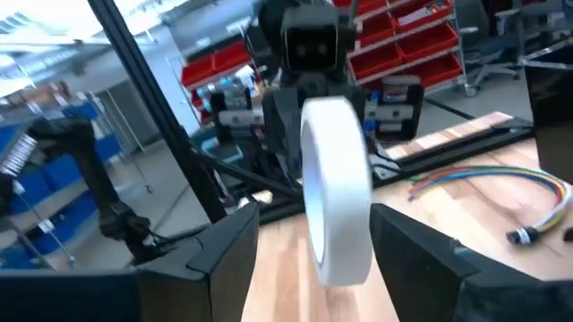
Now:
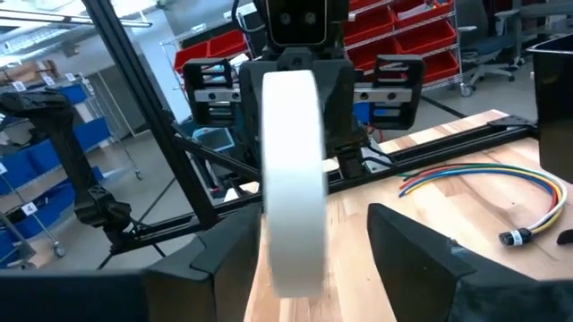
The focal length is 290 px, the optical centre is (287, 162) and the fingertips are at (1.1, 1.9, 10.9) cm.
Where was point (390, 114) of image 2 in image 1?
[395, 127]
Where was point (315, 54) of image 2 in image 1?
[328, 79]
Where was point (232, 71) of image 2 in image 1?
[250, 93]
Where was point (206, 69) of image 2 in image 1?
[227, 93]
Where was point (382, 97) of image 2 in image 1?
[388, 115]
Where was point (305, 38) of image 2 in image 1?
[317, 65]
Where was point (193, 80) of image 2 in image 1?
[218, 105]
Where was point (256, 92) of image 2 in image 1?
[282, 116]
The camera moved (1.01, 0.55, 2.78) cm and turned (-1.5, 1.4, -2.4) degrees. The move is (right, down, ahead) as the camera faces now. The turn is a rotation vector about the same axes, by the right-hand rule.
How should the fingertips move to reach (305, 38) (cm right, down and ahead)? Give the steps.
In image 1: (317, 65)
Lens distortion: small
With the camera's turn undone = (317, 65) rotated by (1.5, -1.4, 2.4) degrees = (314, 58)
Disparity in y = 58 - 38 = 20 px
Pixels from centre = 58 - 162 = -104 px
Depth = (focal length · move down - pixels from centre · move ahead) / disparity = (290 · 0.55 - (-104) · 2.78) / 20 = (159.5 - (-289.12)) / 20 = 448.62 / 20 = 22.4 cm
Right of the camera = (x - centre x) · depth / focal length = (305 - 287) · 22.4 / 290 = 1.4 cm
Down from the camera = (y - centre y) · depth / focal length = (38 - 162) · 22.4 / 290 = -9.6 cm
From the fingertips = (right, down, depth) - fingertips = (1.4, -9.6, 22.4) - (1.1, 1.9, 10.9) = (0.3, -11.5, 11.5) cm
Would closing now pinch that exact spot? no
